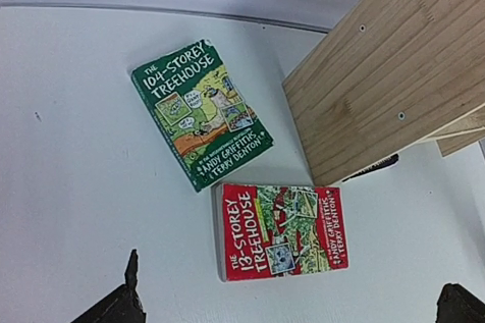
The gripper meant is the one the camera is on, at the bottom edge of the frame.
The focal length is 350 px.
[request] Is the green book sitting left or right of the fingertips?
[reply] Left, judging by the image.
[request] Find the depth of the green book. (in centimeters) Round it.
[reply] Roughly 48cm.
